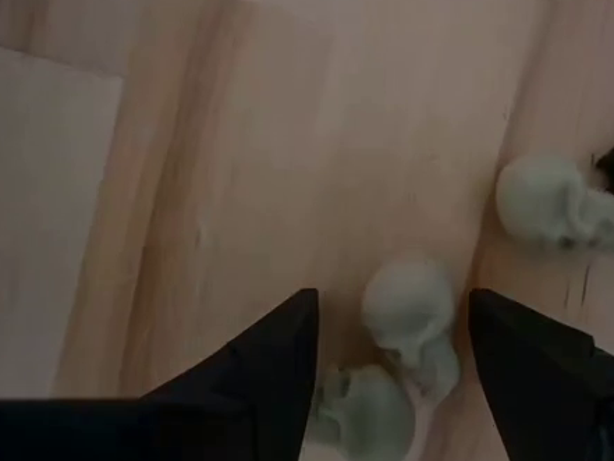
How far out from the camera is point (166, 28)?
112 millimetres

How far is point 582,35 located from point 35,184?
140 millimetres

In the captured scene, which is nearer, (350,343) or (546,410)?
(546,410)

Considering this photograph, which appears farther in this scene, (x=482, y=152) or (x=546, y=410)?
(x=482, y=152)

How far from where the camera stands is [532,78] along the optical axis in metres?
0.108

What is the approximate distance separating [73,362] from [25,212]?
3.8 centimetres

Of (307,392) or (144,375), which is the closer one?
(307,392)

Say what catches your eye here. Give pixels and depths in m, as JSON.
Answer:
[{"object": "pale skull", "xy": [411, 311], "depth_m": 0.098}]

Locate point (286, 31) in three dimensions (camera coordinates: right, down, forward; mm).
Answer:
(-5, -48, 111)

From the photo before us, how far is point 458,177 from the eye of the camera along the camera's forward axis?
0.359 feet

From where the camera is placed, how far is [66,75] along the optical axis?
11.4 cm

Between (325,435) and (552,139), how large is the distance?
9.3cm

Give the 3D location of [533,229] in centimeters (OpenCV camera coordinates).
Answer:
(5.3, 0.0, 9.9)

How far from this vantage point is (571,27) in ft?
0.350

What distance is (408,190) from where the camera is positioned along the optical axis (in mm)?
110

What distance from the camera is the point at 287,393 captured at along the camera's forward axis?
0.074 m

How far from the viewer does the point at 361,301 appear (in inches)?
4.40

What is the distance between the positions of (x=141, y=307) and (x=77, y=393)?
26 mm
